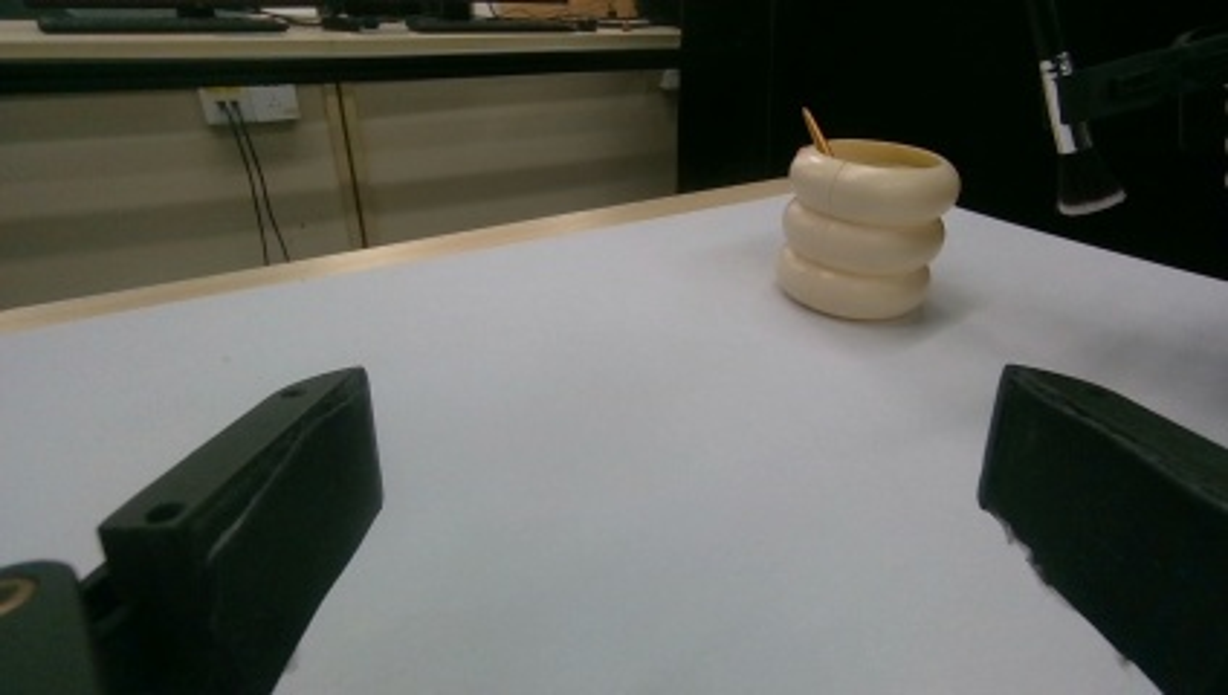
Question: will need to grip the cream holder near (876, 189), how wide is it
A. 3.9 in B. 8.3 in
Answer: A

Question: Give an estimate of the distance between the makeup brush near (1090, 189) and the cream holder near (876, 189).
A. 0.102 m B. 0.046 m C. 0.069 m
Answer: A

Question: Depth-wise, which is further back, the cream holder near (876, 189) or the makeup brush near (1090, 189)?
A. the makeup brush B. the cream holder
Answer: B

